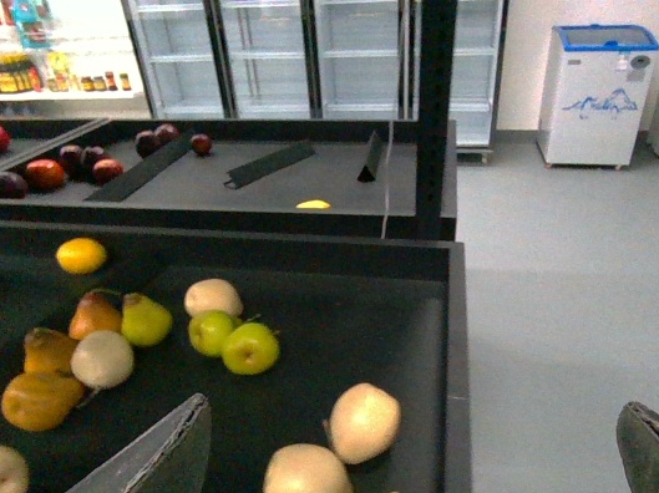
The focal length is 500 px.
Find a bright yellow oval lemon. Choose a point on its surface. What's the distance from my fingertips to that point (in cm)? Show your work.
Where the fingertips would meet: at (411, 416), depth ≈ 10.0 cm
Bright yellow oval lemon: at (82, 254), depth ≈ 93.6 cm
Forward = object depth - fingertip depth = 93.6 - 10.0 = 83.6 cm
Right of the fingertips ≈ -55.9 cm
Down from the fingertips ≈ -11.8 cm
Total distance = √(forward² + right² + down²) = √(83.6² + (-55.9)² + (-11.8)²) = 101.3 cm
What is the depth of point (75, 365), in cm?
66.4
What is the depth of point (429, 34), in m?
0.696
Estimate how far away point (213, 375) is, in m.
0.715
